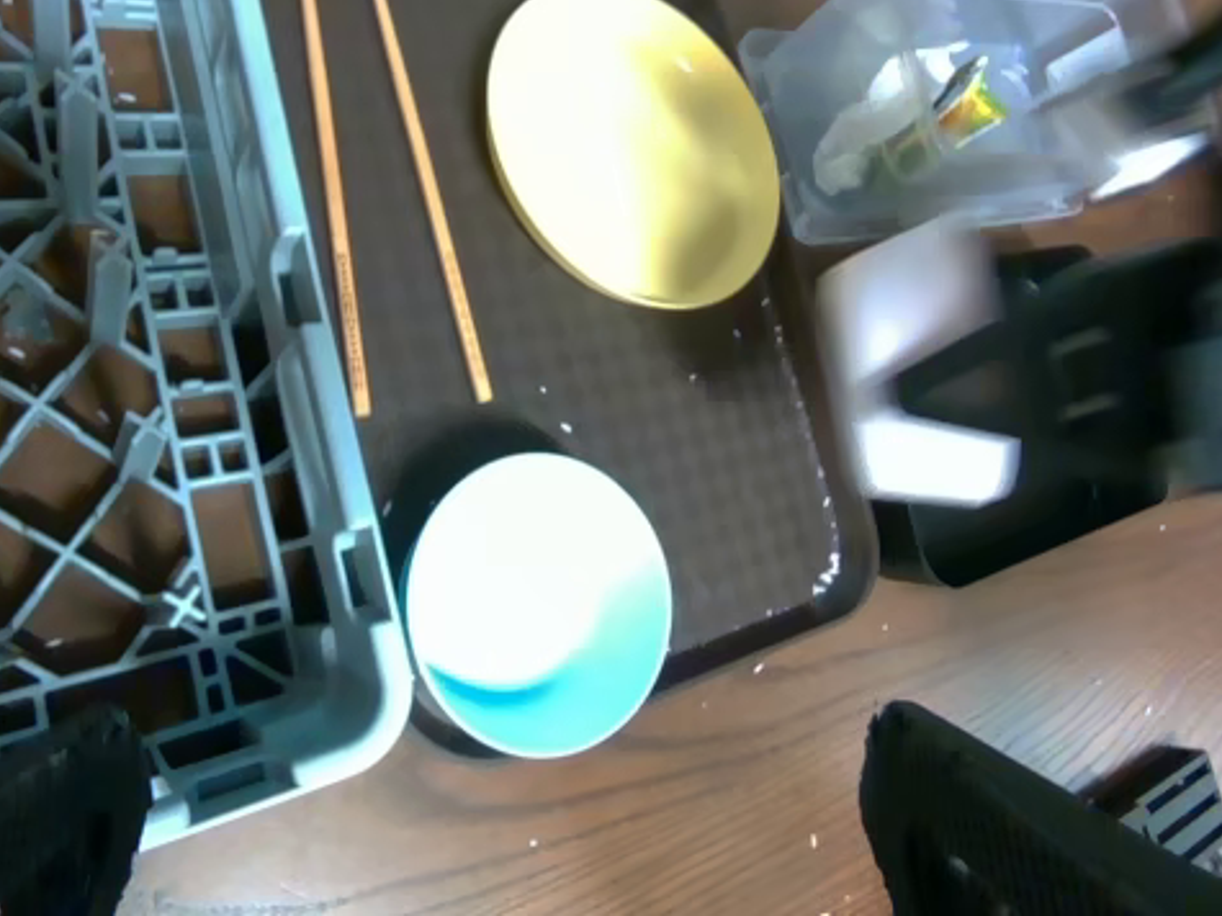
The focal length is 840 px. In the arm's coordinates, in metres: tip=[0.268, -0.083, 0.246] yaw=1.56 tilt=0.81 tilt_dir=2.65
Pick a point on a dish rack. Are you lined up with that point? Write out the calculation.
Dish rack: pixel (19, 515)
Going straight down, the gripper lands at: (198, 685)
Gap right in the picture: about -0.066 m
Gap up in the picture: about 0.057 m
Picture right, in the arm's axes = (cos(yaw), sin(yaw)) = (cos(1.56), sin(1.56)) = (0.011, 1.000)
Picture up, in the arm's axes = (-sin(yaw), cos(yaw)) = (-1.000, 0.011)
Move = gap right * picture right + gap up * picture up = -0.066 * (0.011, 1.000) + 0.057 * (-1.000, 0.011) = (-0.058, -0.065) m
Target = tip + move = (0.268, -0.083) + (-0.058, -0.065) = (0.210, -0.148) m
Distance to move = sqrt((-0.058)^2 + (-0.065)^2) = 0.087 m
Lined up (within 0.02 m)? 0.087 >= 0.02, so no
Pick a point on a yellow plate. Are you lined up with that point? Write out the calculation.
Yellow plate: pixel (631, 142)
Going straight down, the gripper lands at: (198, 685)
Gap right in the picture: about 0.200 m
Gap up in the picture: about 0.285 m
Picture right, in the arm's axes = (cos(yaw), sin(yaw)) = (cos(1.56), sin(1.56)) = (0.011, 1.000)
Picture up, in the arm's axes = (-sin(yaw), cos(yaw)) = (-1.000, 0.011)
Move = gap right * picture right + gap up * picture up = 0.200 * (0.011, 1.000) + 0.285 * (-1.000, 0.011) = (-0.283, 0.203) m
Target = tip + move = (0.268, -0.083) + (-0.283, 0.203) = (-0.015, 0.120) m
Distance to move = sqrt((-0.283)^2 + 0.203^2) = 0.348 m
Lined up (within 0.02 m)? 0.348 >= 0.02, so no
